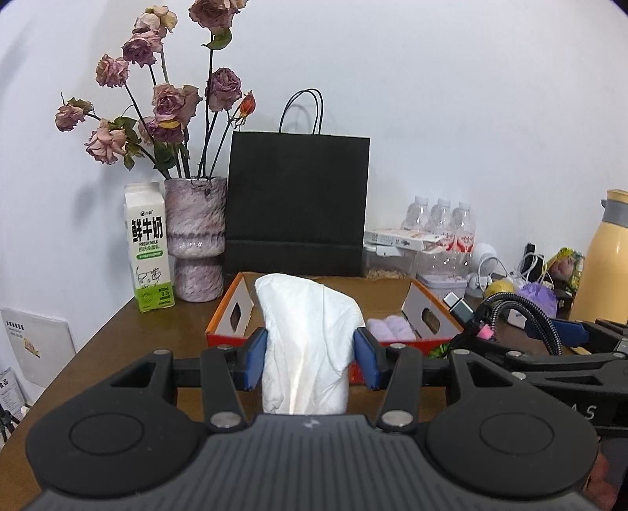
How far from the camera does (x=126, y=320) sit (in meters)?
0.44

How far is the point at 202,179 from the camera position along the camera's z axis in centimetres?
47.4

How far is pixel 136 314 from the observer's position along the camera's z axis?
0.47 meters

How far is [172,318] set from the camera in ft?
1.54

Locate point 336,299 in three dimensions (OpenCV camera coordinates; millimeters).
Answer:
(15, 23, 175)

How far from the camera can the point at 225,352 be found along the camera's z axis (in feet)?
0.33

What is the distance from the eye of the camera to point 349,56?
540 millimetres

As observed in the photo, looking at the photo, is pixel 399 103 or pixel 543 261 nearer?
pixel 399 103

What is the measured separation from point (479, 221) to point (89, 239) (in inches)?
39.98

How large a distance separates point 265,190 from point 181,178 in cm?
15.2

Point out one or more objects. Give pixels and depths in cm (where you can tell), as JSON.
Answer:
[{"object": "white tissue pack", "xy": [308, 342], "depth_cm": 14.4}, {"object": "yellow flask", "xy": [605, 260]}, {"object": "black paper bag", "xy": [298, 204], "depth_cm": 51.6}, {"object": "red cardboard box", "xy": [232, 315], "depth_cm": 40.6}, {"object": "milk carton", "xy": [149, 248], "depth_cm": 46.2}]

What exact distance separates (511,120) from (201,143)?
0.81 meters

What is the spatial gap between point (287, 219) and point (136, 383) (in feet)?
1.51

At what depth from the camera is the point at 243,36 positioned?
0.51 metres

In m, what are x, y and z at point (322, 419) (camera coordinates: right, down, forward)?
(0.002, 0.036, 0.061)

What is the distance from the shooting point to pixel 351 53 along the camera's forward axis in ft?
1.76

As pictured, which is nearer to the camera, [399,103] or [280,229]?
[280,229]
